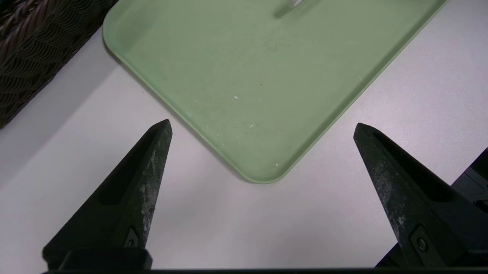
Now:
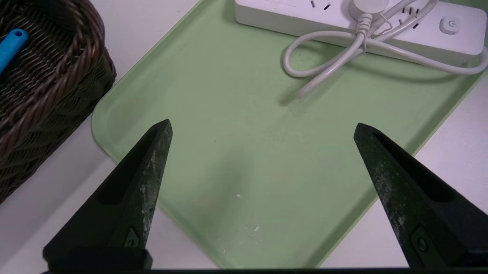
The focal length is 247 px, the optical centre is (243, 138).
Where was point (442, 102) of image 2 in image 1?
[423, 15]
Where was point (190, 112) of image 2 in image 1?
[192, 24]
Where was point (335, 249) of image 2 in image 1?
[320, 143]
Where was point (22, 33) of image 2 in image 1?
out of view
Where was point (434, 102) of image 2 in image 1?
[416, 15]
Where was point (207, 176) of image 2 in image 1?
[208, 80]
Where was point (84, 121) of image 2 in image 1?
[95, 32]
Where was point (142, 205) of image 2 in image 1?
on the gripper
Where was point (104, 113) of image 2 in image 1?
[114, 23]
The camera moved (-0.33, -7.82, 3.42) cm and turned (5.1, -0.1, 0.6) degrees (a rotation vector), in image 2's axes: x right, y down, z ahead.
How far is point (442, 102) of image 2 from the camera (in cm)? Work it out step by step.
Same point in image 1: (423, 15)
Lens distortion: small
With the camera's turn undone = (423, 15) rotated by (-5.1, 0.1, -0.6) degrees = (415, 39)
Disparity in y = 39 − 102 = -63 px
Pixels from centre = 39 − 138 = -99 px
Depth = (focal length × move down − pixels from centre × move ahead) / disparity = (247 × (-7.82) − (-99) × 3.42) / (-63) = (-1931.54 − (-338.58)) / (-63) = -1592.96 / (-63) = 25.3 cm
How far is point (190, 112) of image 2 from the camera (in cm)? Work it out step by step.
Same point in image 1: (192, 24)
Lens distortion: small
With the camera's turn undone = (192, 24) rotated by (-5.1, 0.1, -0.6) degrees = (193, 50)
Disparity in y = 50 − 112 = -62 px
Pixels from centre = 50 − 138 = -88 px
Depth = (focal length × move down − pixels from centre × move ahead) / disparity = (247 × (-7.82) − (-88) × 3.42) / (-62) = (-1931.54 − (-300.96)) / (-62) = -1630.58 / (-62) = 26.3 cm
